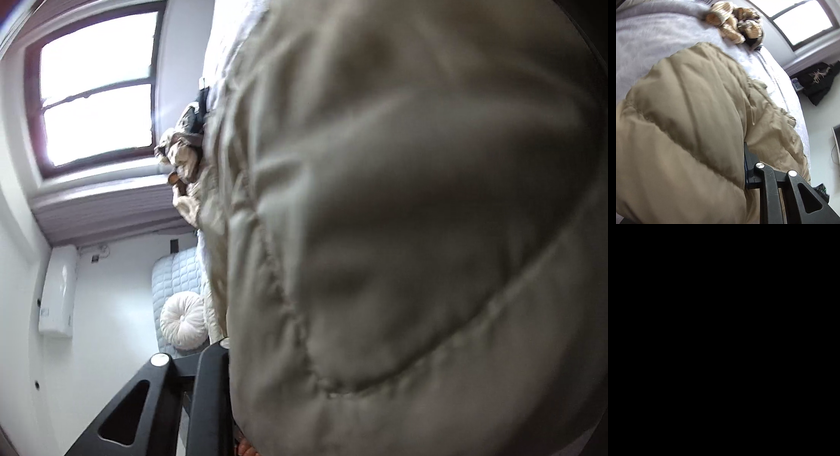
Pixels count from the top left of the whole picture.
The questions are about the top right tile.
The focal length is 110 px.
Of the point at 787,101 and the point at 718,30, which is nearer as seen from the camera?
the point at 718,30

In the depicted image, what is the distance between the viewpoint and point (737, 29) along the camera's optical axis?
1.560 ft

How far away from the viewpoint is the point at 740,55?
43.5 cm

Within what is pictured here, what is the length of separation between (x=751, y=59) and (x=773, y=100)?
0.241m

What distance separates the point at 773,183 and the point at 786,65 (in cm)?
193.1

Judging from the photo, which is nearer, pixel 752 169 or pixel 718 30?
pixel 752 169

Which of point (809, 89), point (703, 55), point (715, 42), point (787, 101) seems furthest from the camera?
point (809, 89)

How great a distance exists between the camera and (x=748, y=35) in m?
0.505

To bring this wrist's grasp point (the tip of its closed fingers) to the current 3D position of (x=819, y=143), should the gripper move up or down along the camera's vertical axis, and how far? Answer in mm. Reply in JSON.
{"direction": "down", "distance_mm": 413}

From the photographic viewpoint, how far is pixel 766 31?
122.7 cm

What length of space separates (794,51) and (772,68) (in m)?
1.304

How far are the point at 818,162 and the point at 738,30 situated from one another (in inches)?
68.51

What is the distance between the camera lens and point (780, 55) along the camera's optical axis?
4.817 feet

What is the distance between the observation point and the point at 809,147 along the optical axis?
588 mm

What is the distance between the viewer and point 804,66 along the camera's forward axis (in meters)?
1.293

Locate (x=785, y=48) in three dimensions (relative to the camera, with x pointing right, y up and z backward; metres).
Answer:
(0.927, 1.064, -1.353)

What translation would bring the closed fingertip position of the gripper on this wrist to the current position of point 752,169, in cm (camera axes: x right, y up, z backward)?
(1.5, -0.2, 5.8)

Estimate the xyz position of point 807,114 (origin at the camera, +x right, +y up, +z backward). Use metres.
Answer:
(1.411, -0.019, -1.547)

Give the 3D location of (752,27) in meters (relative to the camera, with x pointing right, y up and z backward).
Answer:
(0.135, 0.501, -0.476)

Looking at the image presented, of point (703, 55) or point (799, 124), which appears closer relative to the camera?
point (703, 55)

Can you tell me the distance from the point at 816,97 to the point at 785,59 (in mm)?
827

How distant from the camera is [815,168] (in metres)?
0.955

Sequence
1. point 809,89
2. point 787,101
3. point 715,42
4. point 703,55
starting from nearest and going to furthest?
point 703,55 < point 715,42 < point 787,101 < point 809,89

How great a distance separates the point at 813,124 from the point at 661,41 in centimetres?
200.5

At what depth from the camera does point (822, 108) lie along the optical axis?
1.281 metres

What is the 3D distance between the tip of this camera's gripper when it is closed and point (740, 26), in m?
0.629

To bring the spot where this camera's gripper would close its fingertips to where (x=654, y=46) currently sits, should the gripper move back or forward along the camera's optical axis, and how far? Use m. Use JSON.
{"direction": "forward", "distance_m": 0.041}
